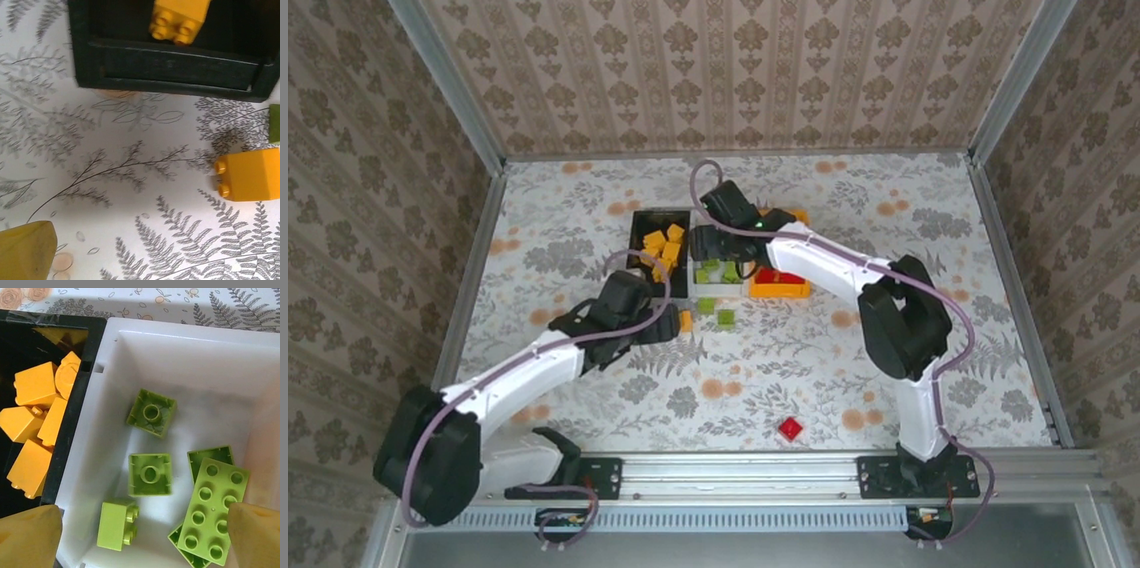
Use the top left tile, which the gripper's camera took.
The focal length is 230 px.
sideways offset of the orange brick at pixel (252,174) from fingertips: Right by 0.053 m.
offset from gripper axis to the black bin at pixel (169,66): Left by 0.000 m and up by 0.054 m.
